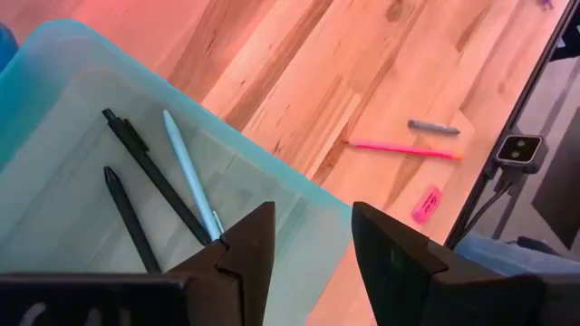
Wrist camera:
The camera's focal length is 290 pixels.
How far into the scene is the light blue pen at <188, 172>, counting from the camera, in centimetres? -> 25.4
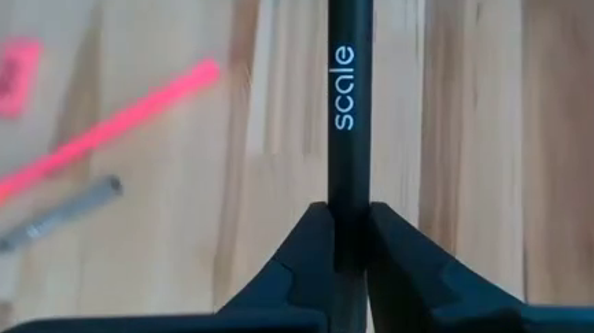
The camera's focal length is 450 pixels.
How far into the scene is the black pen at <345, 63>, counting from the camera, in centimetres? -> 9.2
